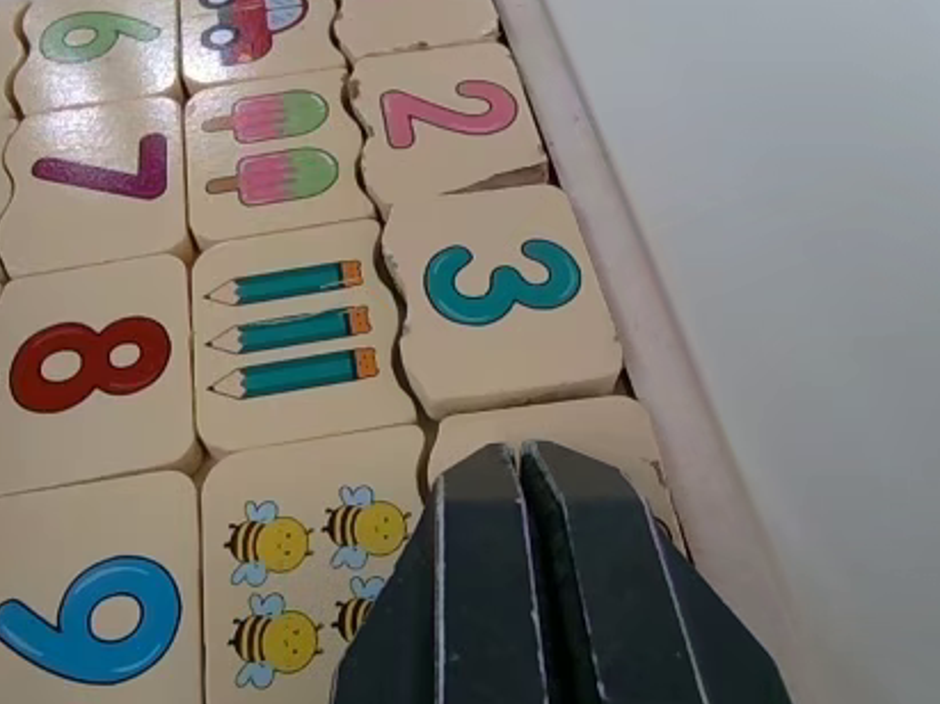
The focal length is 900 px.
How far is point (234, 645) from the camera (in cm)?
9.8
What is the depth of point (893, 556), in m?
0.103
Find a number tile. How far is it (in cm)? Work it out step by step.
Position in the image: (447, 120)
Edges: (369, 135), (529, 107)
Size in pixels = sqrt((529 - 369)**2 + (135 - 107)**2) = 162 px
Physical size ~ 2.6 cm
Distance from the camera = focal length * physical size / size in pixels = 900 * 2.6 / 162 = 14.4 cm
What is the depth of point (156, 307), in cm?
12.4
